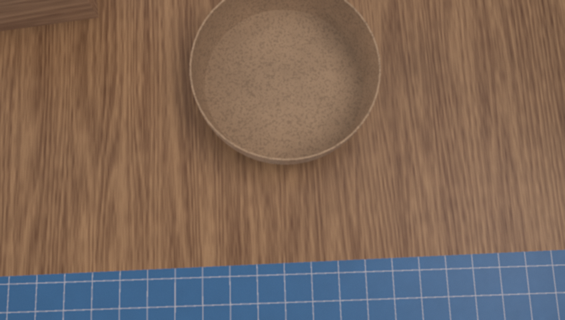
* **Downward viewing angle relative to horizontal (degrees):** 78
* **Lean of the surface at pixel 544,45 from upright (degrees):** 90
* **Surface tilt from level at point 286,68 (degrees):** 0
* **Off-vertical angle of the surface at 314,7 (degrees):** 16
